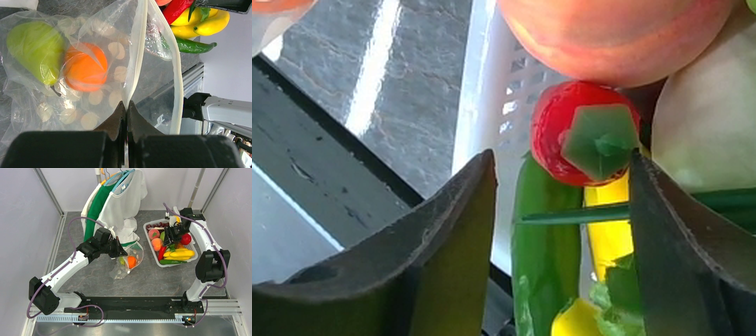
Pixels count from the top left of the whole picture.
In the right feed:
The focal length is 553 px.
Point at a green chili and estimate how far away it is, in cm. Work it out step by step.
Position in the image: (541, 274)
Opposite edges: (513, 289), (578, 290)
Size in the image = √((578 - 513)² + (290 - 289)²) = 65 px
True size ≈ 2.7 cm
Distance = focal length × true size / size in the image = 553 × 2.7 / 65 = 23.0 cm
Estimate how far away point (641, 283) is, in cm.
12.7
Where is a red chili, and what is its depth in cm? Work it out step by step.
Position in the image: (575, 134)
Opposite edges: (531, 133), (636, 133)
Size in the image = 636 - 531 = 105 px
True size ≈ 3.0 cm
Distance = focal length × true size / size in the image = 553 × 3.0 / 105 = 15.8 cm
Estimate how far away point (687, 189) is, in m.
0.158
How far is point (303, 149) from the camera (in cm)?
49.4
